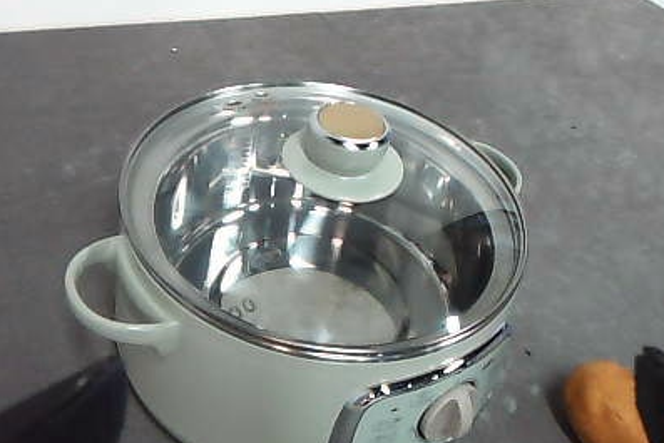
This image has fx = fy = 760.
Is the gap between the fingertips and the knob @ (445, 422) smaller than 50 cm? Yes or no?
Yes.
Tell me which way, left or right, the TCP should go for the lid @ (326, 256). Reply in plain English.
Horizontally, the lid @ (326, 256) is offset from the gripper to the left.
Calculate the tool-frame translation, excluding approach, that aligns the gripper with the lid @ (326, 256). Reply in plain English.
Aligning the claw with the lid @ (326, 256) in the gripper frame takes 1.6 in left and 5.9 in down.
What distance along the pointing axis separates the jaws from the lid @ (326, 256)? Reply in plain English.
Measured along the approach axis, the fingertips are short of the lid @ (326, 256) by 16.0 in.
